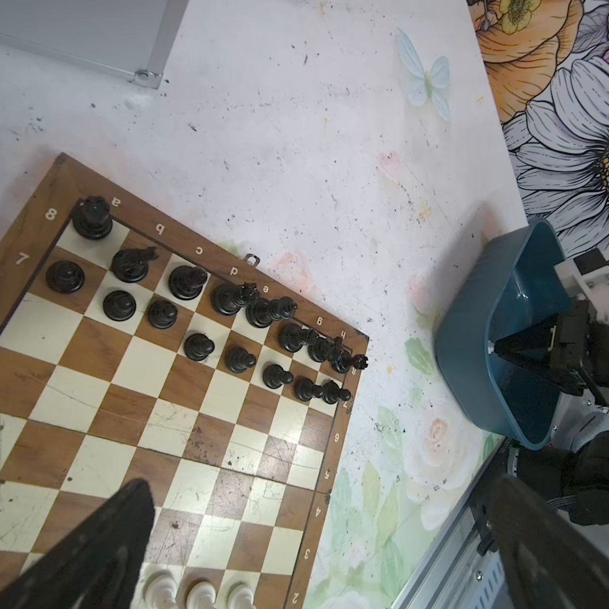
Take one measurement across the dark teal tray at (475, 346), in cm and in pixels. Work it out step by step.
True size ≈ 22.2 cm
Edge pixels: (489, 431), (513, 231)
Size in the image = √((513 - 489)² + (431 - 231)²) = 201 px
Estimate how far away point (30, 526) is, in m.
0.163
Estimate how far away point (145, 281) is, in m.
0.203
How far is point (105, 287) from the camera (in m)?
0.190
